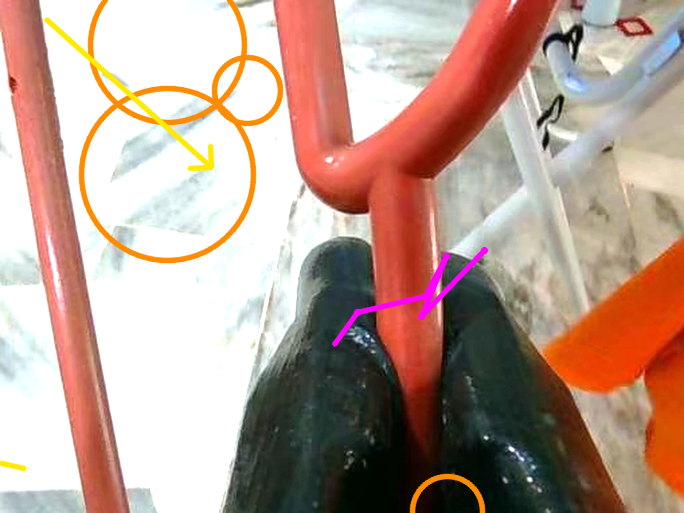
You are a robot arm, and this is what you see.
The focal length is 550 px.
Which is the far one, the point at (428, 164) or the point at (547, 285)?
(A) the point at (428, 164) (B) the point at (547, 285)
(B)
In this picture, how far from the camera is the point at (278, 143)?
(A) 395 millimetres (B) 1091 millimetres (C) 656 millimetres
(B)
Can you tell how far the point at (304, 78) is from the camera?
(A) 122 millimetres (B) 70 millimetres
(B)
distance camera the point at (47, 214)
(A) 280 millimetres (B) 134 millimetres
(B)
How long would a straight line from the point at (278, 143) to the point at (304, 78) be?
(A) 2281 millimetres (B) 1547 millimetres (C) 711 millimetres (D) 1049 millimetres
(D)
